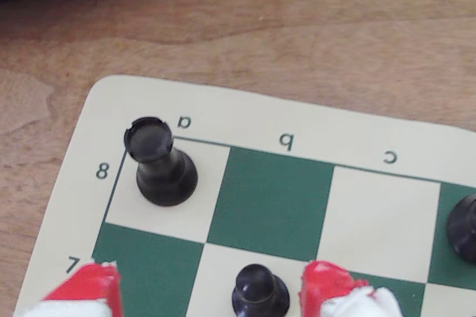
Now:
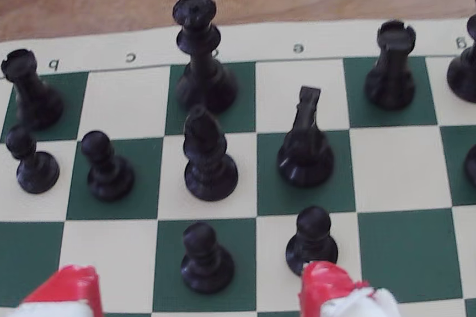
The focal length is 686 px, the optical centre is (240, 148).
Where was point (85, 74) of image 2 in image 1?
[329, 167]
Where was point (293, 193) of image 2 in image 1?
out of view
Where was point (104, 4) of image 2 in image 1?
[355, 63]
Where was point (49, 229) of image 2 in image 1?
out of view
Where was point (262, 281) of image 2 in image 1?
out of view
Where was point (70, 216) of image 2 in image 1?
out of view
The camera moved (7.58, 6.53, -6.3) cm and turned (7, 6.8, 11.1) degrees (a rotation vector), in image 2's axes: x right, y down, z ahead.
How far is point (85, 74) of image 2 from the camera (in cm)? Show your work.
Same point in image 1: (329, 167)
Lens distortion: too large to triangulate
Depth ≈ 29.9 cm
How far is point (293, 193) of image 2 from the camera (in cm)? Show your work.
Same point in image 1: out of view, so can't triangulate
Depth ≈ 25.7 cm
